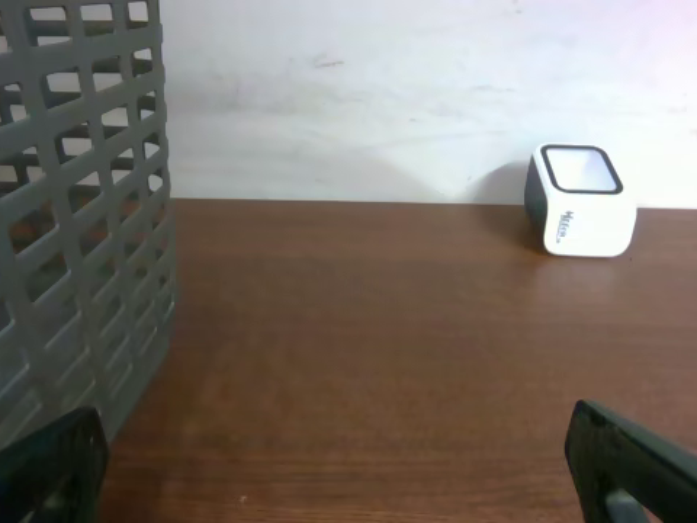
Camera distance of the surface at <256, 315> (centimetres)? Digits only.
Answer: 41.1
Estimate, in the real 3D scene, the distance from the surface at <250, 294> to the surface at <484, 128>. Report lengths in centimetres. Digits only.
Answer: 35.7
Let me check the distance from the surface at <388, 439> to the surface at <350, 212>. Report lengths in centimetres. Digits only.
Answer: 34.8
